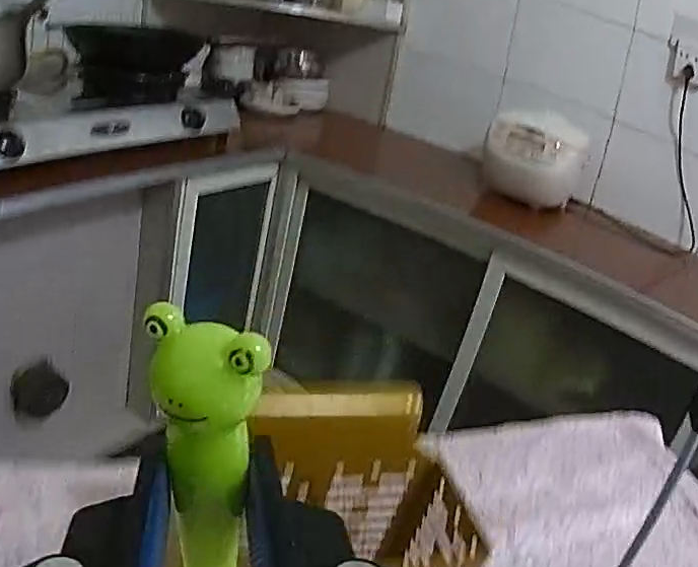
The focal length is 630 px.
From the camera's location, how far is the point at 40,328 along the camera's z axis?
1.058 m

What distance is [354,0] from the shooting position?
162.4 cm

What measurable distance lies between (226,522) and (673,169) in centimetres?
166.9

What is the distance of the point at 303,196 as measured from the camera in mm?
1421

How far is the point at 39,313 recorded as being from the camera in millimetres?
1045

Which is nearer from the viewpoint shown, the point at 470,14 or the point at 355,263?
the point at 355,263

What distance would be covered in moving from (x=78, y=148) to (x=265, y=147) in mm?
474

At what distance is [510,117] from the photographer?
1.372m

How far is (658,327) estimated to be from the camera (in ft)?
3.460

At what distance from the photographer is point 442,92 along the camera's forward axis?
5.778 ft

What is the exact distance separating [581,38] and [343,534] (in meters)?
1.702

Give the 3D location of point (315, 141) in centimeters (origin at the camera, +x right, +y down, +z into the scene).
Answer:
(-7.6, -34.6, 151.0)

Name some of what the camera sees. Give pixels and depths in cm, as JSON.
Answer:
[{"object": "rice cooker", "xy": [537, 159], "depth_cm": 131.8}, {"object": "green frog handle", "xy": [204, 428], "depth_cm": 10.1}, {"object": "yellow slotted utensil basket", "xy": [359, 469], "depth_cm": 33.5}]

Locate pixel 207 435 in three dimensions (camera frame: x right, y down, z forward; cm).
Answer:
(-2.4, 2.6, 10.3)

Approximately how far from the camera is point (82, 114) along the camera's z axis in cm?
98.0

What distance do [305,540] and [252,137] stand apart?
4.588 feet

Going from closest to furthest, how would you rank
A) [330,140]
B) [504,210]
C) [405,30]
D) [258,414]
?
[258,414], [504,210], [330,140], [405,30]

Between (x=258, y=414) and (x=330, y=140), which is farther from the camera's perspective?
(x=330, y=140)
